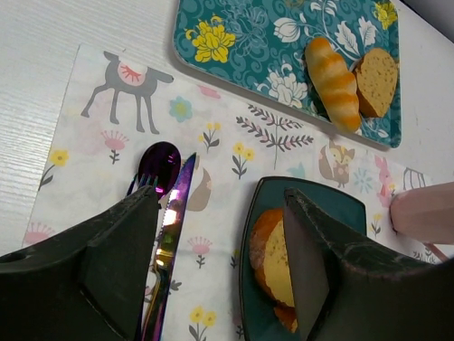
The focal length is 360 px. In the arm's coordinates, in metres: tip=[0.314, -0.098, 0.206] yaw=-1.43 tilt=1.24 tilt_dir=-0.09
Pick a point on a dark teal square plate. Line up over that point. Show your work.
Dark teal square plate: at (268, 337)
Where the gripper would land: (101, 227)
Error right in the image: about 0.163 m
Error up in the image: about -0.098 m
Image right, in the arm's axes = (cos(yaw), sin(yaw)) = (cos(-1.43), sin(-1.43)) = (0.140, -0.990)
Image up, in the arm's axes = (-sin(yaw), cos(yaw)) = (0.990, 0.140)
Move = error right * image right + error up * image up = 0.163 * (0.140, -0.990) + (-0.098) * (0.990, 0.140) = (-0.074, -0.175) m
Goal = tip + move = (0.314, -0.098) + (-0.074, -0.175) = (0.240, -0.273) m
Distance to move = sqrt((-0.074)^2 + (-0.175)^2) = 0.190 m
Already lined up (within 0.02 m)? 0.190 >= 0.02, so no
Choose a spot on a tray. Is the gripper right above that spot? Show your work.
Tray: at (250, 15)
Where the gripper would land: (101, 227)
Error right in the image: about 0.143 m
Error up in the image: about 0.263 m
Image right, in the arm's axes = (cos(yaw), sin(yaw)) = (cos(-1.43), sin(-1.43)) = (0.140, -0.990)
Image up, in the arm's axes = (-sin(yaw), cos(yaw)) = (0.990, 0.140)
Move = error right * image right + error up * image up = 0.143 * (0.140, -0.990) + 0.263 * (0.990, 0.140) = (0.280, -0.105) m
Goal = tip + move = (0.314, -0.098) + (0.280, -0.105) = (0.594, -0.203) m
Distance to move = sqrt(0.280^2 + (-0.105)^2) = 0.299 m
Lined up (within 0.02 m)? 0.299 >= 0.02, so no
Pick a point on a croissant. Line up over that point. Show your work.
Croissant: at (334, 81)
Where the gripper would land: (101, 227)
Error right in the image: about 0.247 m
Error up in the image: about 0.189 m
Image right, in the arm's axes = (cos(yaw), sin(yaw)) = (cos(-1.43), sin(-1.43)) = (0.140, -0.990)
Image up, in the arm's axes = (-sin(yaw), cos(yaw)) = (0.990, 0.140)
Move = error right * image right + error up * image up = 0.247 * (0.140, -0.990) + 0.189 * (0.990, 0.140) = (0.222, -0.218) m
Goal = tip + move = (0.314, -0.098) + (0.222, -0.218) = (0.536, -0.316) m
Distance to move = sqrt(0.222^2 + (-0.218)^2) = 0.311 m
Already lined up (within 0.02 m)? 0.311 >= 0.02, so no
